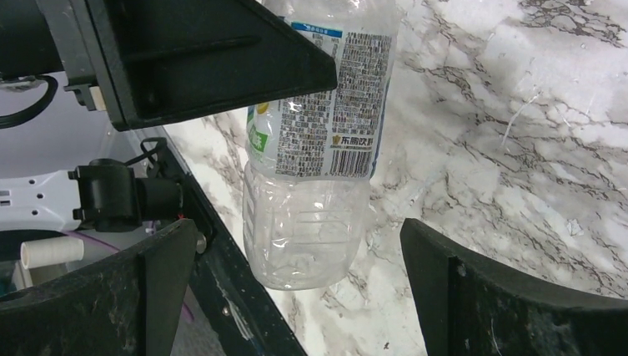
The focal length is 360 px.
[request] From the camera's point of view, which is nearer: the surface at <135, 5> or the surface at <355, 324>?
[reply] The surface at <135, 5>.
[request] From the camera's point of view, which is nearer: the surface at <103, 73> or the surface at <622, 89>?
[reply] The surface at <103, 73>.
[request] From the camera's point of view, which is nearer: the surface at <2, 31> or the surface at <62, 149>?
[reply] The surface at <2, 31>.
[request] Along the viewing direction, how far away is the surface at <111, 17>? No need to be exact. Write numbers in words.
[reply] Eleven centimetres.
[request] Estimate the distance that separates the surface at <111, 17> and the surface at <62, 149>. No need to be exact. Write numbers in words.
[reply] Seventy-two centimetres.
